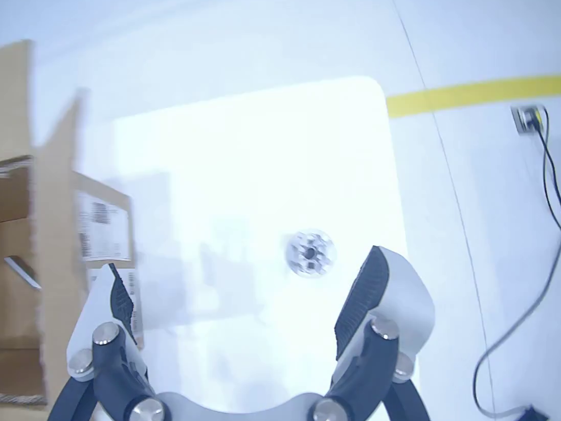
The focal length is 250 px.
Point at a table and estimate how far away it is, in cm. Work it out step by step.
Location: (248, 174)
Edges: (139, 271), (403, 224)
Apparent size = sqrt((403 - 139)**2 + (271 - 224)**2) = 268 px
True size ~ 39.0 cm
Distance = focal length * true size / apparent size = 250 * 39.0 / 268 = 36.4 cm
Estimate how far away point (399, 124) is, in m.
0.89
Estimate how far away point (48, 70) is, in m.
1.15
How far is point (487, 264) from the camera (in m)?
0.77
